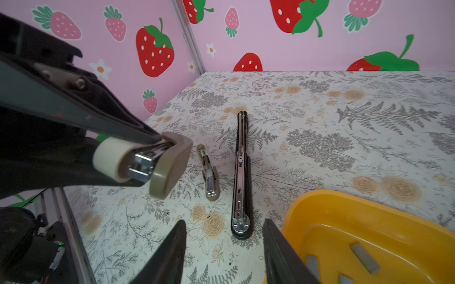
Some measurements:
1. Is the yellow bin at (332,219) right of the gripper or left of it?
right
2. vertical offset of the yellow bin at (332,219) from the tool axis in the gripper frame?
down by 101 millimetres
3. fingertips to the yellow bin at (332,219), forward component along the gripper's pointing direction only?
83 millimetres
